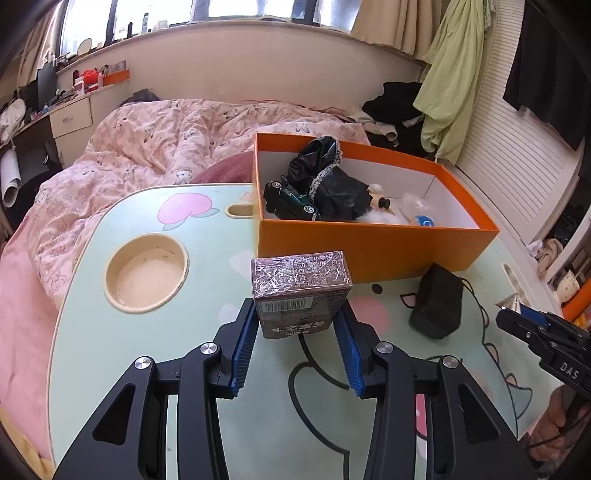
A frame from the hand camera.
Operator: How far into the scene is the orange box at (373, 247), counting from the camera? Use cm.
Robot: Approximately 13.8 centimetres.
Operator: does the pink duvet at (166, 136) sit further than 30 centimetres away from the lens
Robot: yes
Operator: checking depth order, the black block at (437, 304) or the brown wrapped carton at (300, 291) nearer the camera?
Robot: Going with the brown wrapped carton.
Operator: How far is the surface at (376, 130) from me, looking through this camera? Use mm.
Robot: That's 1074 millimetres.
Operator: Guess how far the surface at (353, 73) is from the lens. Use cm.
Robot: It's 103.6 centimetres away.
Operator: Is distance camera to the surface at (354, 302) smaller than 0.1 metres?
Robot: no
